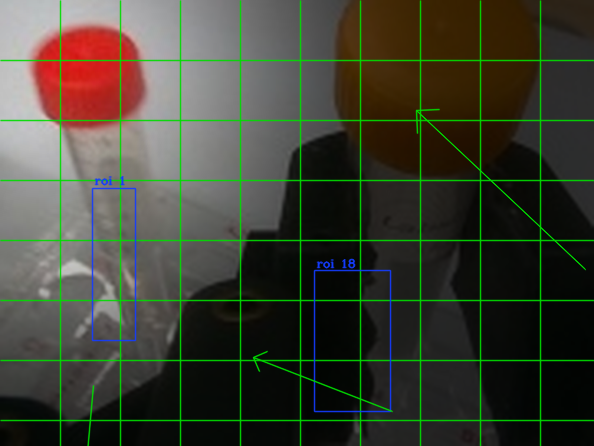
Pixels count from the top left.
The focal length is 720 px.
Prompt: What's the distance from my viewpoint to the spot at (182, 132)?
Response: 30.1 cm

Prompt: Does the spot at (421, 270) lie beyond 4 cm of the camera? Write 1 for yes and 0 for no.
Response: 1

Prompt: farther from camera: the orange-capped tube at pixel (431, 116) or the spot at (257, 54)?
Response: the spot at (257, 54)

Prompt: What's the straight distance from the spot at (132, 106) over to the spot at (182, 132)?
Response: 15.8 cm

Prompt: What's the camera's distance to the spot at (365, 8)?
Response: 6.1 cm

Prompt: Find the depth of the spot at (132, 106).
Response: 14.5 cm

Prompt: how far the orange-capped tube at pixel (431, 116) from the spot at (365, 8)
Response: 1.2 cm

